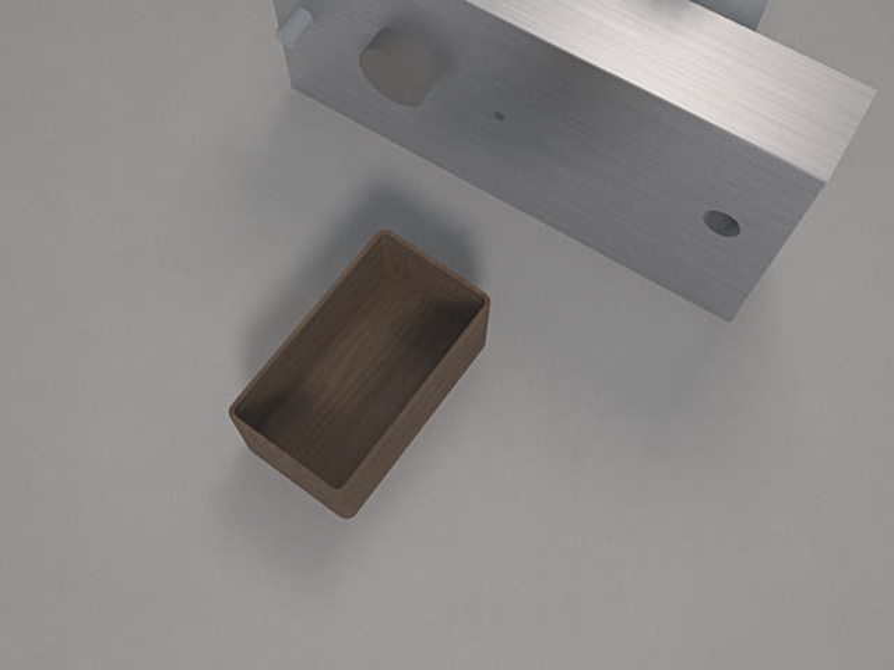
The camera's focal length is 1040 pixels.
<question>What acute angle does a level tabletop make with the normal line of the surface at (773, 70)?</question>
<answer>90°.</answer>
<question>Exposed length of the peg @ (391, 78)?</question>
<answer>0.010 m.</answer>
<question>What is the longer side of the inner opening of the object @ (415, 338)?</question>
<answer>0.081 m.</answer>
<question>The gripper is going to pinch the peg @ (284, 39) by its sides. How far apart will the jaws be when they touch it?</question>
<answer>0.008 m.</answer>
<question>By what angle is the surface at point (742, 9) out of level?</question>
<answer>90°.</answer>
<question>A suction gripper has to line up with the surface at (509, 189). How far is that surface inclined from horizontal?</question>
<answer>90°.</answer>
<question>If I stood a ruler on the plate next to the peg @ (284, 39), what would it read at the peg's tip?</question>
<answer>0.012 m.</answer>
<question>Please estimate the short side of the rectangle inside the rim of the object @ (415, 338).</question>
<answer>0.044 m.</answer>
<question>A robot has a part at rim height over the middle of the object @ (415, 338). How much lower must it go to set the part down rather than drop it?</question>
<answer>0.035 m.</answer>
